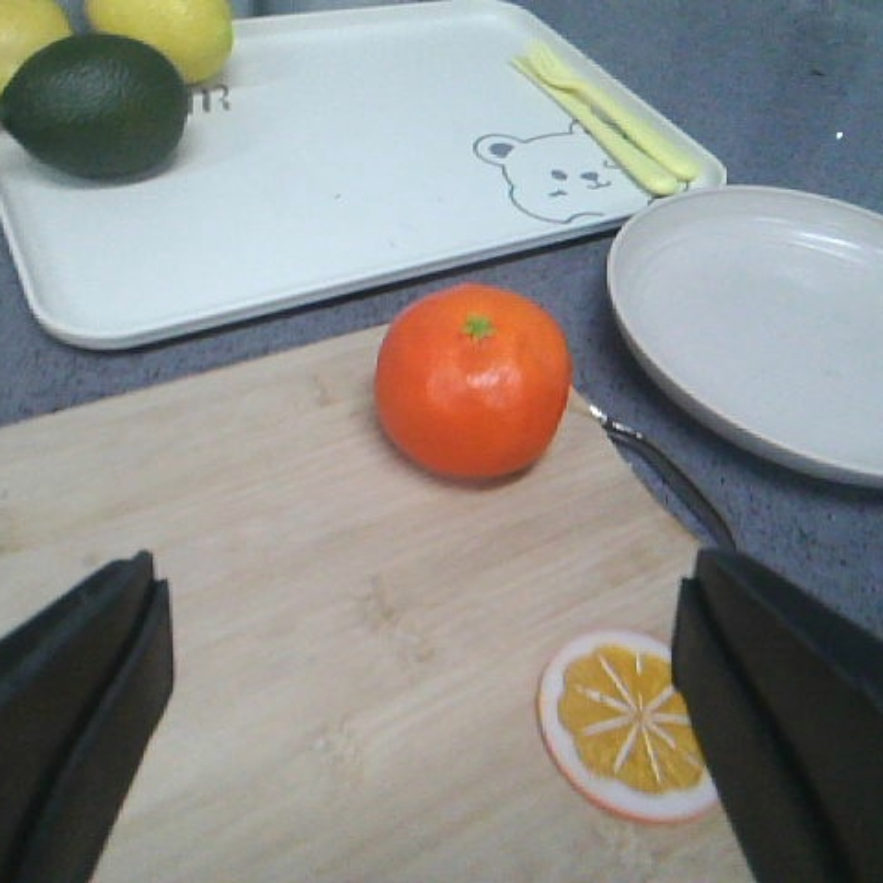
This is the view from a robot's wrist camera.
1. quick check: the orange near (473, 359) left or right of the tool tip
right
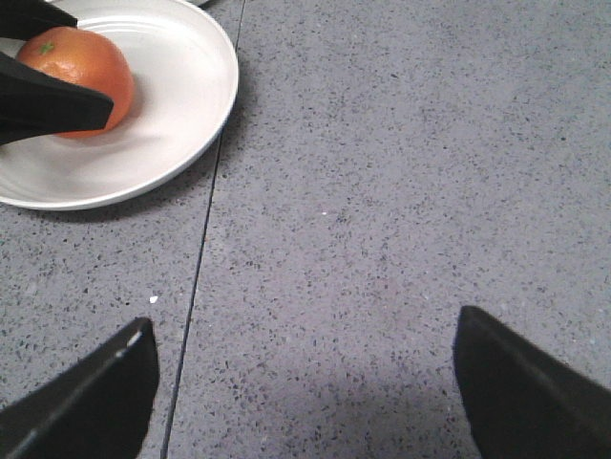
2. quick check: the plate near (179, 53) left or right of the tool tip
left
